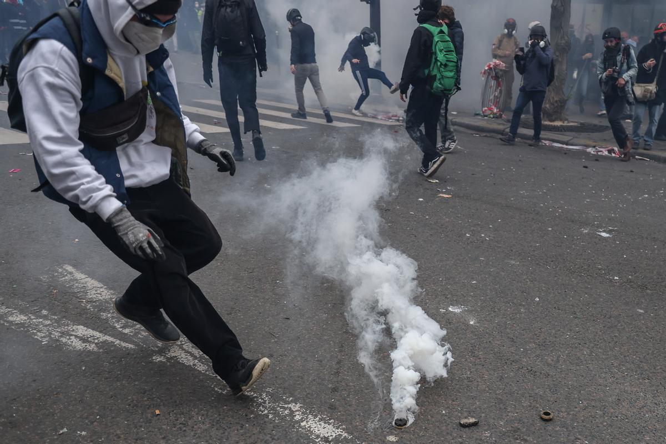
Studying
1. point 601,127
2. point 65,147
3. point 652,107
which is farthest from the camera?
point 601,127

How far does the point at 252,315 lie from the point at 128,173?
129cm

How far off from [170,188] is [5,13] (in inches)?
597

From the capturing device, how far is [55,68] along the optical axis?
229 centimetres

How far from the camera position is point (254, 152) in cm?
802

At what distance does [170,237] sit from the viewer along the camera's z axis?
9.23ft

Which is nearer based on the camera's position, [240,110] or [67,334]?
[67,334]

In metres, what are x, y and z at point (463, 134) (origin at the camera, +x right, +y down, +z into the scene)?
(2.19, -1.47, 10.98)

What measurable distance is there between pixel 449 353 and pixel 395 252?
1.67m

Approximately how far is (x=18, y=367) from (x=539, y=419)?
2.33 meters

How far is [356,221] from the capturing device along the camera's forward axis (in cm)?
503

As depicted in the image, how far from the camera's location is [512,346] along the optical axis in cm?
335

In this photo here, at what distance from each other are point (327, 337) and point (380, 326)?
0.94 feet

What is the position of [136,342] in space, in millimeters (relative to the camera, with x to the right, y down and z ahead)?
(-985, 603, 3281)

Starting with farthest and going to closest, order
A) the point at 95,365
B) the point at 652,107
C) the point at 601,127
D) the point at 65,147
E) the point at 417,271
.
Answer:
the point at 601,127 → the point at 652,107 → the point at 417,271 → the point at 95,365 → the point at 65,147

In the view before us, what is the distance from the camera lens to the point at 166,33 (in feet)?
8.34

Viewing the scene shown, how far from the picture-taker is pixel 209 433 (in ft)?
8.38

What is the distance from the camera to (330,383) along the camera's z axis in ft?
9.63

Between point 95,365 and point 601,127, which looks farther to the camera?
point 601,127

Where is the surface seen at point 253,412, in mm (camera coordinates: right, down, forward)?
(-327, 785, 2701)

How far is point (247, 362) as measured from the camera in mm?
2717

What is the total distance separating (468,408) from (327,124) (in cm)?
868

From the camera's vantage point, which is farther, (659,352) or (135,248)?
(659,352)
